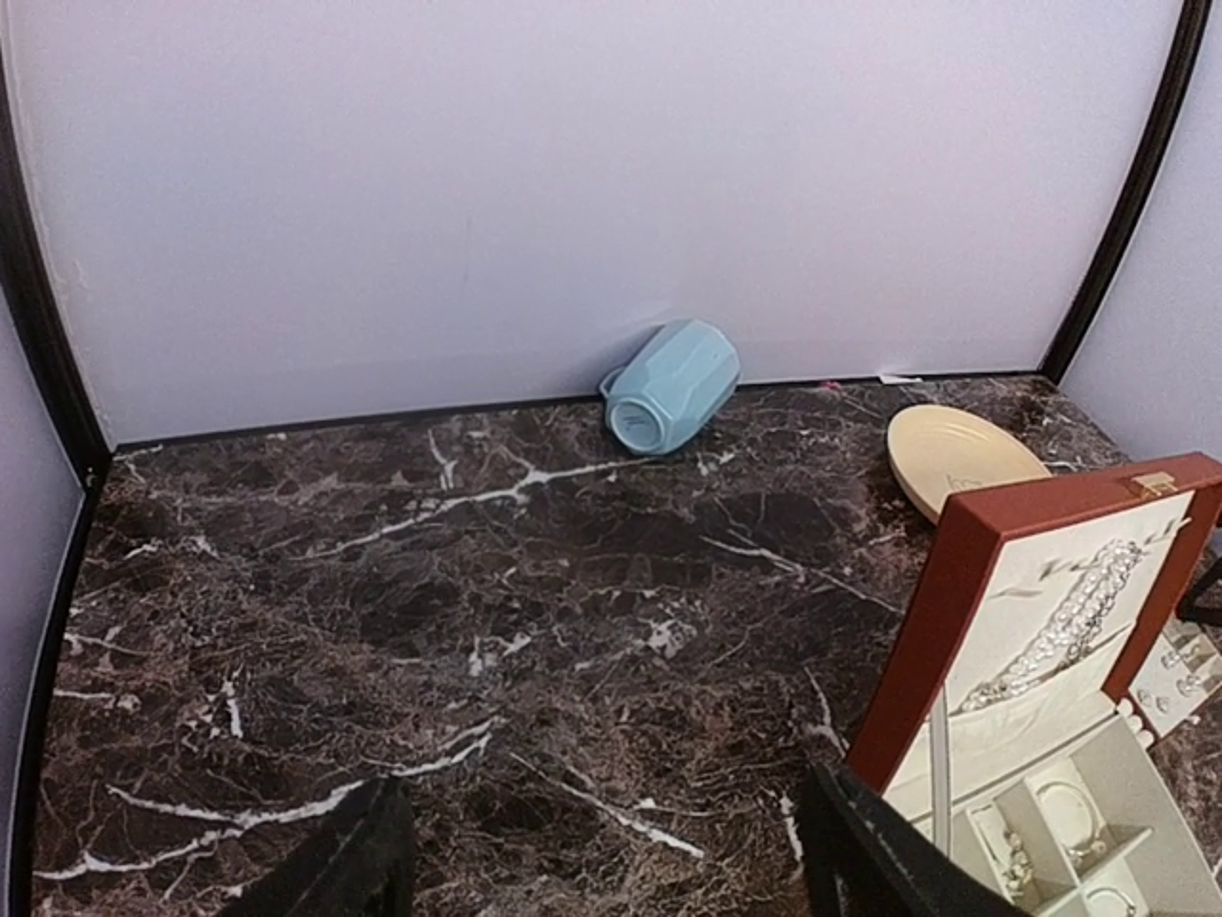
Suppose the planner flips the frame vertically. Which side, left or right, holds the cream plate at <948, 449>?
right
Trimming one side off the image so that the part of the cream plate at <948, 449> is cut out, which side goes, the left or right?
right
